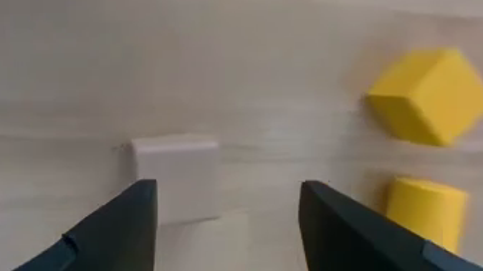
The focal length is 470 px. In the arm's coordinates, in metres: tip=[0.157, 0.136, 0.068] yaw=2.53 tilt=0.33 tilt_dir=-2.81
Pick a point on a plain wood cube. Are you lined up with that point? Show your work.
Plain wood cube: pixel (177, 159)
Spot straight below the gripper: (180, 155)
Gap right in the picture ~ -0.001 m
Gap up in the picture ~ -0.002 m
Picture right, in the arm's axes = (cos(yaw), sin(yaw)) = (cos(2.53), sin(2.53)) = (-0.819, 0.574)
Picture up, in the arm's axes = (-sin(yaw), cos(yaw)) = (-0.574, -0.819)
Move = gap right * picture right + gap up * picture up = -0.001 * (-0.819, 0.574) + (-0.002) * (-0.574, -0.819) = (0.002, 0.001) m
Target = tip + move = (0.157, 0.136) + (0.002, 0.001) = (0.159, 0.137) m
Distance to move = sqrt(0.002**2 + 0.001**2) = 0.002 m
Lined up (within 0.02 m)? 0.002 < 0.02, so yes
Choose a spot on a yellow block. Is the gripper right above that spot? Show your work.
Yellow block: pixel (427, 98)
Spot straight below the gripper: (180, 155)
Gap right in the picture ~ 0.097 m
Gap up in the picture ~ 0.023 m
Picture right, in the arm's axes = (cos(yaw), sin(yaw)) = (cos(2.53), sin(2.53)) = (-0.819, 0.574)
Picture up, in the arm's axes = (-sin(yaw), cos(yaw)) = (-0.574, -0.819)
Move = gap right * picture right + gap up * picture up = 0.097 * (-0.819, 0.574) + 0.023 * (-0.574, -0.819) = (-0.093, 0.037) m
Target = tip + move = (0.157, 0.136) + (-0.093, 0.037) = (0.064, 0.173) m
Distance to move = sqrt((-0.093)**2 + 0.037**2) = 0.100 m
Lined up (within 0.02 m)? 0.100 >= 0.02, so no
